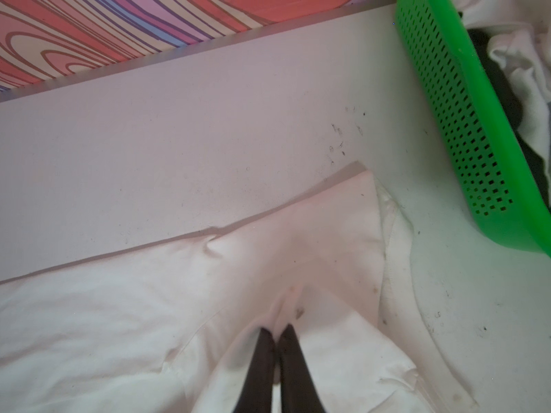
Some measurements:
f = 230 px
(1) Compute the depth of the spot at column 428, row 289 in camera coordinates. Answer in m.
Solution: The camera is 0.232 metres from the spot at column 428, row 289.
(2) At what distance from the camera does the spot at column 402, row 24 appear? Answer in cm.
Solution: I'd say 28.0 centimetres.
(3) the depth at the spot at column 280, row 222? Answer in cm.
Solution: Roughly 25.7 centimetres from the viewpoint.
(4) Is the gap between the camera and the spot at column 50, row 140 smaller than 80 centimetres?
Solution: yes
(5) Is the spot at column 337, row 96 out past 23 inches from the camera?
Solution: no
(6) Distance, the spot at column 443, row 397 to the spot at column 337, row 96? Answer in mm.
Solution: Somewhere around 309 millimetres.
